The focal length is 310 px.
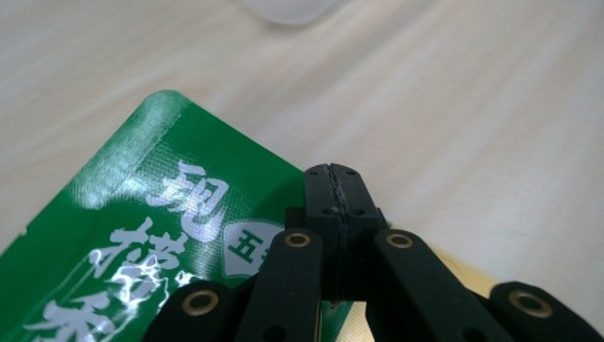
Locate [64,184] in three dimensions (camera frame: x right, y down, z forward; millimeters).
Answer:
(-85, 5, 110)

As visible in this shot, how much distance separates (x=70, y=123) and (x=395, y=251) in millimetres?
130

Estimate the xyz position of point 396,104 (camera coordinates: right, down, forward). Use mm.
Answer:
(41, -29, 133)

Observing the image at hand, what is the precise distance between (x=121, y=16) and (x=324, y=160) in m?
0.115

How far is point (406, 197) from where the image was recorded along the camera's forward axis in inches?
4.69

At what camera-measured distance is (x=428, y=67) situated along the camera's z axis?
0.462 ft

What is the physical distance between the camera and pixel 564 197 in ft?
0.402

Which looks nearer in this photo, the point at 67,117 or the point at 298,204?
the point at 298,204

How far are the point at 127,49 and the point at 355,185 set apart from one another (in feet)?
0.386

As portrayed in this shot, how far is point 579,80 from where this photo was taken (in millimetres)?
143

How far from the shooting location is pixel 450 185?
0.399 feet

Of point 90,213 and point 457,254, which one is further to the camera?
point 457,254

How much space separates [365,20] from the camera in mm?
148

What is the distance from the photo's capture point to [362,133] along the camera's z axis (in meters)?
0.127

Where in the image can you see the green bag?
[143, 235]

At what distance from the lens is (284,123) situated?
127 mm

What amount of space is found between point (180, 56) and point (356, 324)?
0.412 ft

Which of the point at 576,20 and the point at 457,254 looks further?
the point at 576,20
